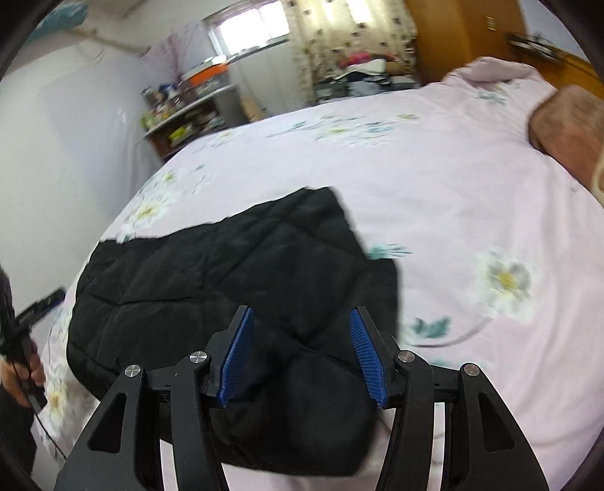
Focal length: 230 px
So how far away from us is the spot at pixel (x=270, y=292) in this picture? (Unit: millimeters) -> The spot at pixel (x=270, y=292) sits about 165 mm away.
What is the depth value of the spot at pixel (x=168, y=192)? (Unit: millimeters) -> 622 mm.
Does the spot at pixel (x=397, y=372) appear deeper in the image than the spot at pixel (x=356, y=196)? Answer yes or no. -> No.
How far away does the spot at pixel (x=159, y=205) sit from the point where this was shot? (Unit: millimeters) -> The depth is 576 mm.
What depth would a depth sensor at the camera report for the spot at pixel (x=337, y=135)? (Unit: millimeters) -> Depth: 566 mm.
